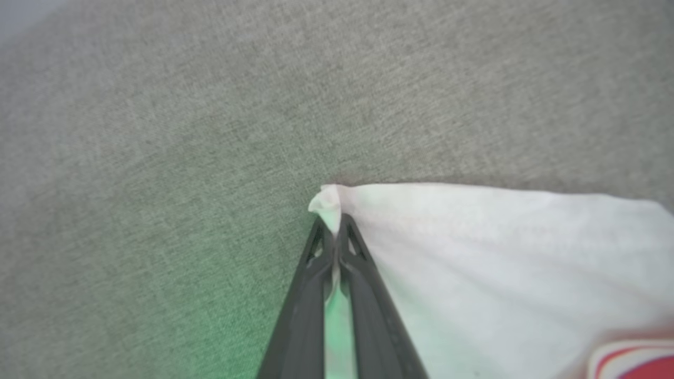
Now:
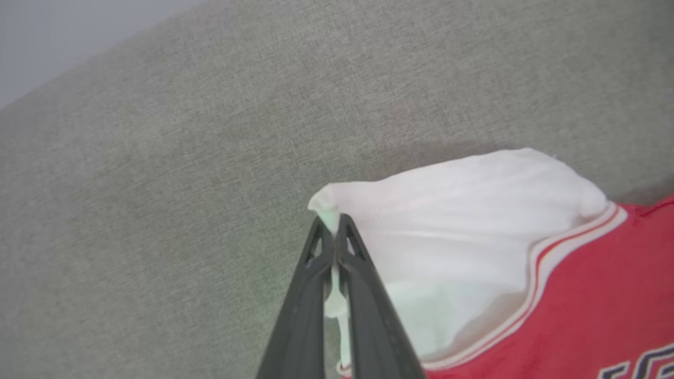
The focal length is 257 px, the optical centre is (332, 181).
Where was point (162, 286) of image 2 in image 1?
out of view
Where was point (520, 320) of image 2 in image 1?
out of view
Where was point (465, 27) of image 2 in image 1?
[488, 11]
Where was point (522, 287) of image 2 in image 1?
out of view
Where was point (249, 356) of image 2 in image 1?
out of view
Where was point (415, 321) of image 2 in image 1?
out of view
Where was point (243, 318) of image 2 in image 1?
out of view
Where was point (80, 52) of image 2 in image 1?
out of view
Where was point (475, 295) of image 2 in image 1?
out of view
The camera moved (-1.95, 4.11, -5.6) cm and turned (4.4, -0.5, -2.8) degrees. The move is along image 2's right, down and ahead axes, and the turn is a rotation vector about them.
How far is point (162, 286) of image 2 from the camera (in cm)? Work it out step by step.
In image 1: out of view, so can't triangulate
Estimated depth: about 15.3 cm
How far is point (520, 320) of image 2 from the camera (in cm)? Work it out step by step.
In image 1: out of view, so can't triangulate
Estimated depth: about 13.7 cm
